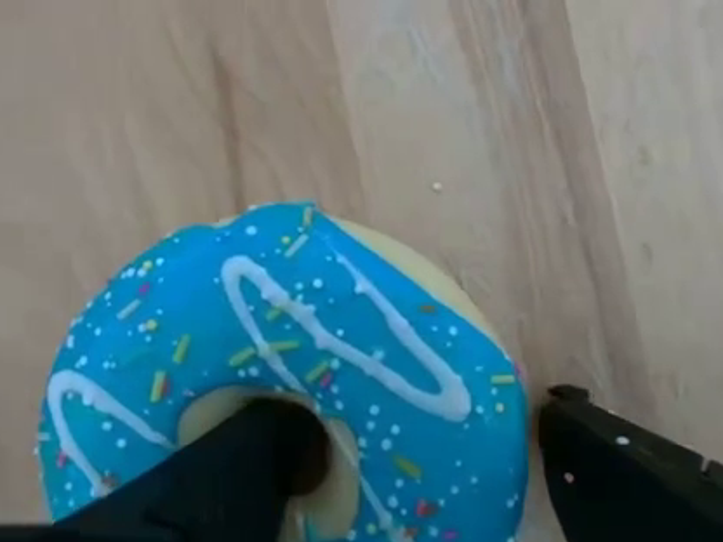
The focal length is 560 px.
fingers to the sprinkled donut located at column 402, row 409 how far approximately 0.033m
